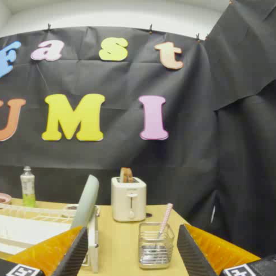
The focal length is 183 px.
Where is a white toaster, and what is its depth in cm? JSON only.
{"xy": [128, 198], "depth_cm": 63.7}
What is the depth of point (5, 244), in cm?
27.4
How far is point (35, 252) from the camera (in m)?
0.084
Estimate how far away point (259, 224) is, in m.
0.611
